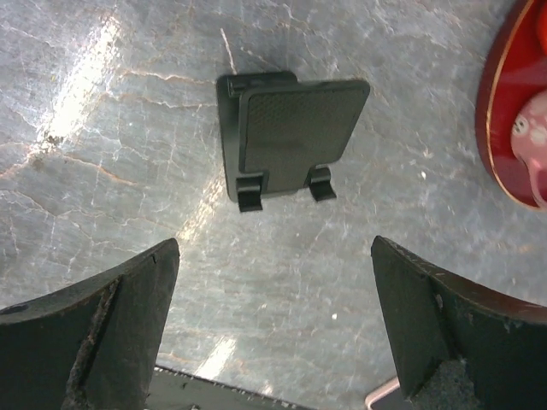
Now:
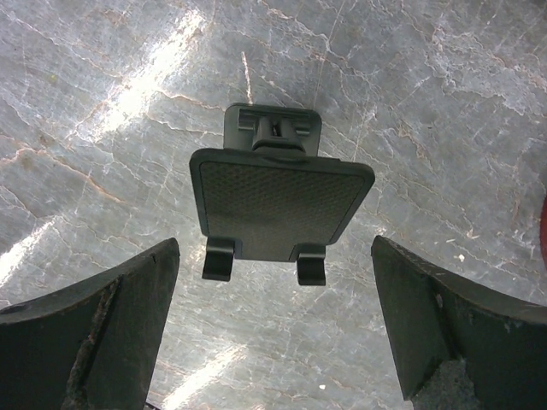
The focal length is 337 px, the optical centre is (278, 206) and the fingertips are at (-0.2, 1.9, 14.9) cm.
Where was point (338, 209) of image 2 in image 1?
[344, 124]
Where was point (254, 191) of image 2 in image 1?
[285, 117]
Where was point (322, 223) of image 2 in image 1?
[332, 139]
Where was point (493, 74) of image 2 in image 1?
[419, 18]
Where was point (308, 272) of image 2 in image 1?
[322, 191]
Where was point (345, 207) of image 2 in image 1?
[349, 120]
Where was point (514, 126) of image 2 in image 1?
[442, 58]
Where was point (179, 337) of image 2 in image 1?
[204, 301]
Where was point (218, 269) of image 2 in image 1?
[253, 202]
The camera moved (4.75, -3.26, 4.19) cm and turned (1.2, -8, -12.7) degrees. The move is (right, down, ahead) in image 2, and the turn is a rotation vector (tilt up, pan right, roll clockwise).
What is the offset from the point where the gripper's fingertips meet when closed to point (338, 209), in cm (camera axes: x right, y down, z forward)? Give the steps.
Match in image 1: (344, 124)
Lens distortion: small
With the camera's turn undone = (344, 124) rotated by (-1.2, 8, 12.7) degrees = (410, 151)
Parallax in x = 410 − 338 = 72 px
Pixels from centre = 410 − 278 = 132 px
Depth = (focal length × move right − pixels from centre × move ahead) ÷ parallax = (337 × 4.75 − 132 × 4.19) ÷ 72 = (1600.75 − 553.08) ÷ 72 = 1047.67 ÷ 72 = 14.6 cm
Right of the camera = (x − centre x) × depth ÷ focal length = (338 − 278) × 14.6 ÷ 337 = 2.6 cm
Down from the camera = (y − centre y) × depth ÷ focal length = (209 − 206) × 14.6 ÷ 337 = 0.1 cm
Offset = (right, down, depth) − fingertips = (2.6, 0.1, 14.6) − (-0.2, 1.9, 14.9) = (2.8, -1.8, -0.3) cm
If I closed now, would that point be between the fingertips? maybe
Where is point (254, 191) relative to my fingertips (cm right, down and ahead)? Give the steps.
Match in image 1: (285, 117)
Lens distortion: small
With the camera's turn undone = (285, 117) rotated by (-1.2, 8, 12.7) degrees = (351, 132)
Parallax in x = 351 − 254 = 97 px
Pixels from centre = 351 − 278 = 73 px
Depth = (focal length × move right − pixels from centre × move ahead) ÷ parallax = (337 × 4.75 − 73 × 4.19) ÷ 97 = (1600.75 − 305.87) ÷ 97 = 1294.88 ÷ 97 = 13.3 cm
Right of the camera = (x − centre x) × depth ÷ focal length = (254 − 278) × 13.3 ÷ 337 = -0.9 cm
Down from the camera = (y − centre y) × depth ÷ focal length = (191 − 206) × 13.3 ÷ 337 = -0.6 cm
Offset = (right, down, depth) − fingertips = (-0.9, -0.6, 13.3) − (-0.2, 1.9, 14.9) = (-0.7, -2.5, -1.6) cm
If I closed now, would that point be between the fingertips? no
